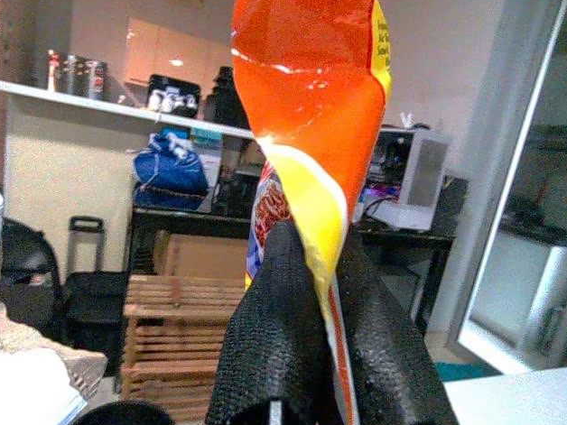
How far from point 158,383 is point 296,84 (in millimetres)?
1155

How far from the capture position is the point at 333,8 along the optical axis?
0.273 ft

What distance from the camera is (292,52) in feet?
0.285

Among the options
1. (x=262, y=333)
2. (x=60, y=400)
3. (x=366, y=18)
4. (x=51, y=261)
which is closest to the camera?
(x=262, y=333)

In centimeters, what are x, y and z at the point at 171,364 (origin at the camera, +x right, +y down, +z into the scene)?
(-30.6, 41.9, 101.0)

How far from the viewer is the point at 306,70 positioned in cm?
8.6

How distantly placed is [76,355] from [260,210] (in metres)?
0.220

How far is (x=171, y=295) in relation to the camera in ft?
3.487

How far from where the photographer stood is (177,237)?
3.834 feet

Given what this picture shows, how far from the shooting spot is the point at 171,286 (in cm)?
111.4

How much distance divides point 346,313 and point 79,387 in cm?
26.3

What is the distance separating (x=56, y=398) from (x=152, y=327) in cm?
87.8

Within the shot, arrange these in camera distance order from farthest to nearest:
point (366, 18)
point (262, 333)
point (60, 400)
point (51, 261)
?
point (51, 261) → point (60, 400) → point (366, 18) → point (262, 333)

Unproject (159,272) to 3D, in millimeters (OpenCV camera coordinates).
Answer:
(-403, 196, 1191)

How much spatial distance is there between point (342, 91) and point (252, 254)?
0.231 feet

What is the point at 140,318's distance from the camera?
3.327 ft

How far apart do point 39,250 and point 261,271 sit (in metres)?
0.991

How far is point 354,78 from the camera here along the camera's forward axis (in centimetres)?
8.3

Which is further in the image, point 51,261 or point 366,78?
point 51,261

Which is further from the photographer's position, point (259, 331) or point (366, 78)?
point (366, 78)

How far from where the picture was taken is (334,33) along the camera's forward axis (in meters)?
0.084

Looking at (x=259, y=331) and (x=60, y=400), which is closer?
(x=259, y=331)

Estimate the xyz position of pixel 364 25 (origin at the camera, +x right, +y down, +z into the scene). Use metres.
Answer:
(0.019, -0.043, 0.083)
